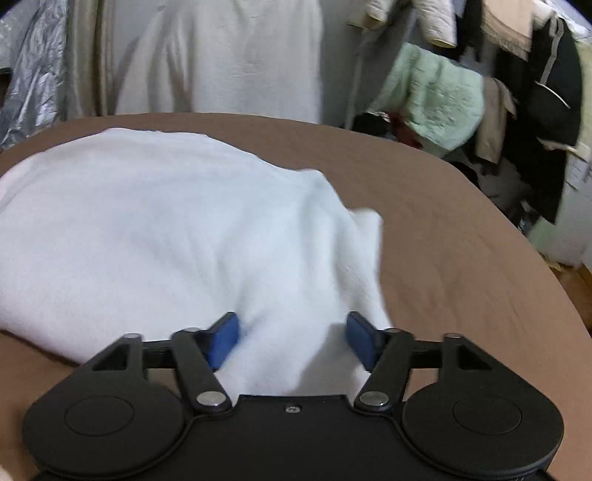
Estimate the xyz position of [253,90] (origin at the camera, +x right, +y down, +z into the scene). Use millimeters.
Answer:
(-151, -624, 916)

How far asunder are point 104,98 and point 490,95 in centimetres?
191.0

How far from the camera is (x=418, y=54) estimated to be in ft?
2.684

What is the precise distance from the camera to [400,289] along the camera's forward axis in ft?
0.787

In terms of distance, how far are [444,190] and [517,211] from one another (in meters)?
1.311

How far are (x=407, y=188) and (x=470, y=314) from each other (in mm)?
274

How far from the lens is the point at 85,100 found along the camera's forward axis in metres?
0.949

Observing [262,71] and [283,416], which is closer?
[283,416]

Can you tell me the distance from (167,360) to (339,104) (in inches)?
49.09

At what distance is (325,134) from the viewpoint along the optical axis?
64.3 centimetres

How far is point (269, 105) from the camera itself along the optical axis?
0.958 m

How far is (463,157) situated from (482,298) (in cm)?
121.2

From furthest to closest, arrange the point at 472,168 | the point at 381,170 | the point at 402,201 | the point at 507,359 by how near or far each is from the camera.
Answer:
1. the point at 472,168
2. the point at 381,170
3. the point at 402,201
4. the point at 507,359

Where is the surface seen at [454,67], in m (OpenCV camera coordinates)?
(0.674, -0.781, 0.807)

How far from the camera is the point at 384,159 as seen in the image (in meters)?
0.553

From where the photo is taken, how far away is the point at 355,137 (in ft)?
2.224

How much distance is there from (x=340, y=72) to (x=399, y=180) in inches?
34.21

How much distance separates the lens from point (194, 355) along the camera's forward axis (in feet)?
0.255

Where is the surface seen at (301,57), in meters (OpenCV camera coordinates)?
(0.033, -0.782, 0.900)

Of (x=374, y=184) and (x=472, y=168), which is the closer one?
(x=374, y=184)

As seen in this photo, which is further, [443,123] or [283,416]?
[443,123]

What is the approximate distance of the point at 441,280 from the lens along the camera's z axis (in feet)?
0.846

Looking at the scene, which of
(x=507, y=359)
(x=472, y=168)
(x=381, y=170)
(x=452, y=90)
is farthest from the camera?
(x=472, y=168)
